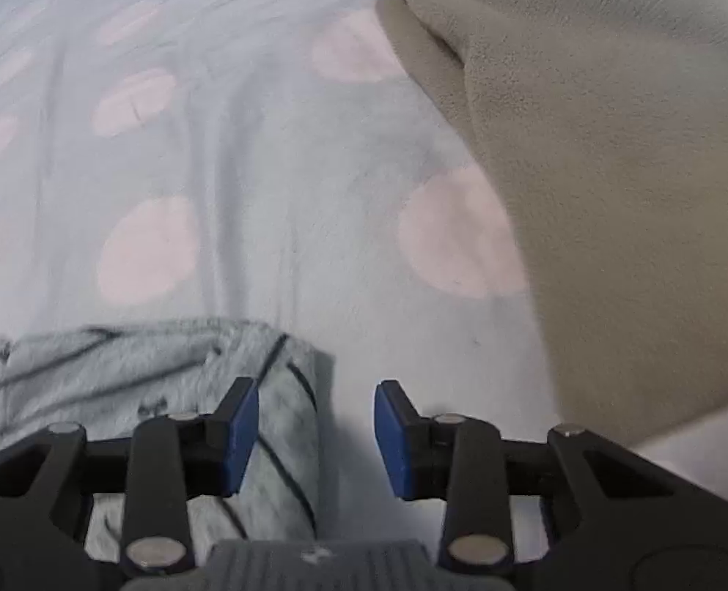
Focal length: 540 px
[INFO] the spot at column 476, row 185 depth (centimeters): 23.7
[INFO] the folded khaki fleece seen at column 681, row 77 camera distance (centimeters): 16.3
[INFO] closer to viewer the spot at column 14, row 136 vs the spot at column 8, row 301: spot at column 8, row 301
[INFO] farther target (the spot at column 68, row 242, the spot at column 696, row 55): spot at column 68, row 242
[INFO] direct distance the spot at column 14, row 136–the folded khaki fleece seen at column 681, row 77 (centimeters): 47.2
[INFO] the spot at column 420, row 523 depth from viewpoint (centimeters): 17.9
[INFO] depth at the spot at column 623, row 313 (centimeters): 15.5
